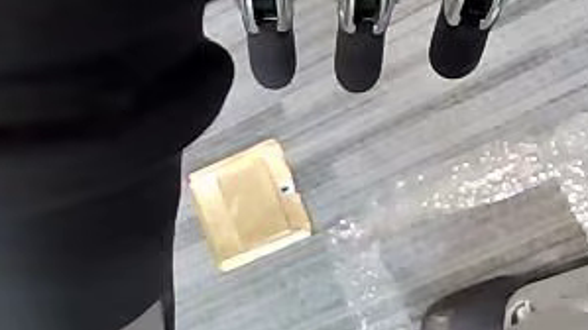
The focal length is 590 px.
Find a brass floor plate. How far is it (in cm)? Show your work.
Location: (244, 203)
Opposite edges: (229, 155), (267, 254)
Apparent span = √((267 − 229)² + (254 − 155)²) = 106 px
Real span ≈ 11.6 cm
Distance from the camera = focal length × real span / apparent span = 590 × 11.6 / 106 = 64.6 cm
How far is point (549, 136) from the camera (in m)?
0.596
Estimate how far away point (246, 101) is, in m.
0.656
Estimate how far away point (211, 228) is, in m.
0.645
